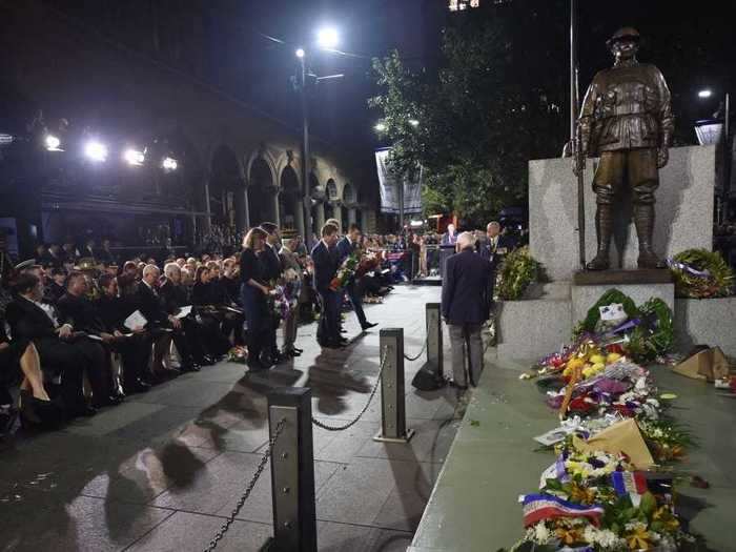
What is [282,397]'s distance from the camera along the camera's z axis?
2883mm

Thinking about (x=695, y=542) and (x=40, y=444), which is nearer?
(x=695, y=542)

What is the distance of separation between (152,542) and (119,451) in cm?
176

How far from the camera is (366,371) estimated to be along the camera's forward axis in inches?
306

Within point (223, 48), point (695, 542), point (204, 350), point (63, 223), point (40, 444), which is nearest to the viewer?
point (695, 542)

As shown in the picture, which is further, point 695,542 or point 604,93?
point 604,93

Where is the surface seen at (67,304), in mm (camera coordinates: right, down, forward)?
(-3668, 347, 6488)

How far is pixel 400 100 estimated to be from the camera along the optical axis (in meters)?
15.5

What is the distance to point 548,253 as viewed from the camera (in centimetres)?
724

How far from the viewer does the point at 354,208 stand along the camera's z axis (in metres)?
36.7

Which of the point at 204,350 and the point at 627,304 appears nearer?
the point at 627,304

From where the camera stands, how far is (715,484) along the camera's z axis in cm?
324

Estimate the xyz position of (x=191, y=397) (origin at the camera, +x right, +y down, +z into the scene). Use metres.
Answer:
(-2.20, 1.53, 6.65)

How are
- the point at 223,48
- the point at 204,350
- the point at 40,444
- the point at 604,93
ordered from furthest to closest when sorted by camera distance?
1. the point at 223,48
2. the point at 204,350
3. the point at 604,93
4. the point at 40,444

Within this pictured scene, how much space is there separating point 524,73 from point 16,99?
12471mm

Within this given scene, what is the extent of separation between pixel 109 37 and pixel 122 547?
55.1 feet

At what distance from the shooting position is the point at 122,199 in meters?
15.8

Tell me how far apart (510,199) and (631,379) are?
16.5 metres

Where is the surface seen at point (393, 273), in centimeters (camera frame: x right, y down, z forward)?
(97, -8, 2006)

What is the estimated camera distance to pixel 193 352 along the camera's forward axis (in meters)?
8.27

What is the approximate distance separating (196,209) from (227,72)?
6.78 meters

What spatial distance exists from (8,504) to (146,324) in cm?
353

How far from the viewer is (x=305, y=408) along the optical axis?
2.89 m
